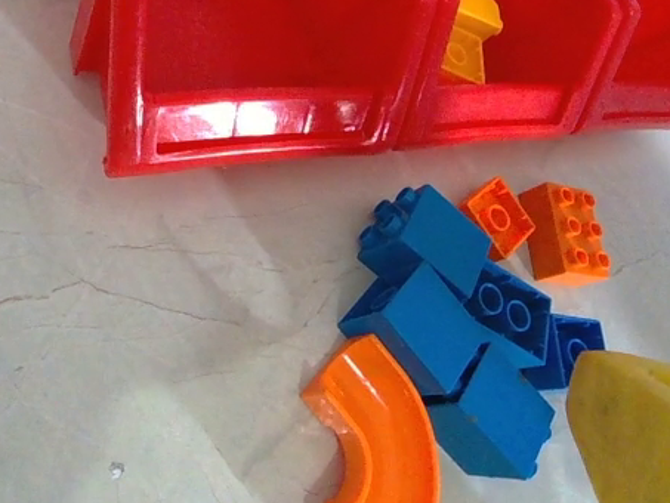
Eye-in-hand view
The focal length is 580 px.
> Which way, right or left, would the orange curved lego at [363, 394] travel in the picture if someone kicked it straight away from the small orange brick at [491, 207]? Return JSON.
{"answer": "left"}
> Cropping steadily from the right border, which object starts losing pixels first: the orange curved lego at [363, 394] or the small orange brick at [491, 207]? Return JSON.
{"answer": "the small orange brick"}
